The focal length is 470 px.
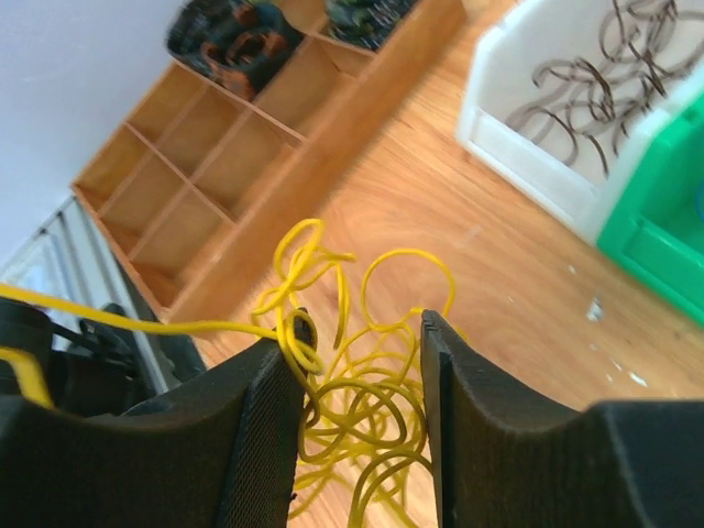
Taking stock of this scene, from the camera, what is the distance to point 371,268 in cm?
34.0

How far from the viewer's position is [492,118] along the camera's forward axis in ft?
0.93

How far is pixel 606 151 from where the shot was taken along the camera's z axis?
0.932 ft

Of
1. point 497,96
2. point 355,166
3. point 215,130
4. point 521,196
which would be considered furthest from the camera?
point 215,130

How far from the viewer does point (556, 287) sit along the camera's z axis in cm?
27.2

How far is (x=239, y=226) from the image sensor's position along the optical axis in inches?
14.09

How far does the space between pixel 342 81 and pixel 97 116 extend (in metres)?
0.31

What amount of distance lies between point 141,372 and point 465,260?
0.953 ft

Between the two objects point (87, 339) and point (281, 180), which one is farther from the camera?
point (87, 339)

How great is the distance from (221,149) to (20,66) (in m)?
0.26

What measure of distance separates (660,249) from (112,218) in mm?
454

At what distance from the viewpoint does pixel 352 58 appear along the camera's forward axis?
15.58 inches

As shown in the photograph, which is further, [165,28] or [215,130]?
[165,28]

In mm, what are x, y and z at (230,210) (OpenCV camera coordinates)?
(-110, -49, 440)

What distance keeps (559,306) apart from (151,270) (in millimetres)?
331

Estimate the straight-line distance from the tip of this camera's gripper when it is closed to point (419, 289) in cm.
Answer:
17.3

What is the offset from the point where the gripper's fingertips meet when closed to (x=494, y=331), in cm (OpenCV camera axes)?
(8.1, 2.2, 13.1)

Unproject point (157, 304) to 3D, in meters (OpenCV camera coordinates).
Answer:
(-0.146, 0.030, 0.368)

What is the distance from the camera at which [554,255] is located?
280 millimetres

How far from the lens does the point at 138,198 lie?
474 millimetres

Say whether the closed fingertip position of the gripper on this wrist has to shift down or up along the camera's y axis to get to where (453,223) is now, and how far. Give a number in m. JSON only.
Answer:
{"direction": "up", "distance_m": 0.047}

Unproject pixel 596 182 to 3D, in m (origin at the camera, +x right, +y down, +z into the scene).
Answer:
(0.151, -0.051, 0.280)

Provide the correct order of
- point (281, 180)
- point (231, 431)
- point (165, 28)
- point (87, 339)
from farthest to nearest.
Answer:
point (165, 28) → point (87, 339) → point (281, 180) → point (231, 431)

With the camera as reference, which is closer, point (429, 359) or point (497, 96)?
point (429, 359)

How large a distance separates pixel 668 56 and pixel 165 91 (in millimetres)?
465

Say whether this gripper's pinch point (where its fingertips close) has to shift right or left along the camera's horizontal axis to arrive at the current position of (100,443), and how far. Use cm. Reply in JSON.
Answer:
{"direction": "left", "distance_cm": 2.8}

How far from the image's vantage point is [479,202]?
321 mm
